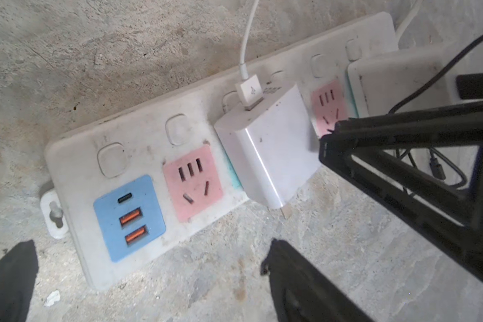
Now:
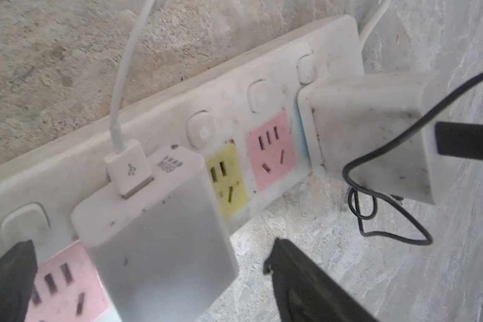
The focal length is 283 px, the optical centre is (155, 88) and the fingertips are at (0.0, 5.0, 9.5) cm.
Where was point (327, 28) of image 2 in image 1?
[368, 20]
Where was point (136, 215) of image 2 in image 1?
[263, 113]
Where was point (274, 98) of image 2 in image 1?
[330, 68]
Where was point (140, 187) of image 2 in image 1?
[256, 103]
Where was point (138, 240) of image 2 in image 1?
[266, 128]
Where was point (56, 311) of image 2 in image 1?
[193, 188]
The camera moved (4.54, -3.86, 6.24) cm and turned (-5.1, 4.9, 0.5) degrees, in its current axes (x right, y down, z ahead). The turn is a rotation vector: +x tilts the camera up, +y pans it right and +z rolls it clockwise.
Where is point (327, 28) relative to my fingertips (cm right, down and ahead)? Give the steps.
Same point in image 1: (368, 20)
Lens distortion: small, but non-square pixels can throw off triangulation
Estimated depth ≈ 17.6 cm
Right of the camera ≈ 10.8 cm
Down from the camera ≈ -3.5 cm
From the fingertips = (right, down, depth) − fingertips = (10.8, -3.5, 17.6) − (0.0, 5.0, 9.5) = (10.8, -8.5, 8.1) cm
Between the fingers? no
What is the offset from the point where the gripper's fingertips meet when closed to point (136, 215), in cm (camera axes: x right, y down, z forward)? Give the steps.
Same point in image 1: (263, 113)
Lens distortion: small
Corrected for the turn = (263, 113) rotated by (5.1, -4.9, -0.5) degrees = (236, 87)
Disparity in y = 87 − 215 = -128 px
Pixels from centre = 87 − 88 = -1 px
Depth = (focal length × move down − pixels from centre × move ahead) / disparity = (283 × (-3.86) − (-1) × 6.24) / (-128) = (-1092.38 − (-6.24)) / (-128) = -1086.14 / (-128) = 8.5 cm
Right of the camera ≈ -0.6 cm
Down from the camera ≈ 3.5 cm
From the fingertips = (right, down, depth) − fingertips = (-0.6, 3.5, 8.5) − (0.0, 5.0, 9.5) = (-0.6, -1.5, -1.0) cm
Between the fingers? no
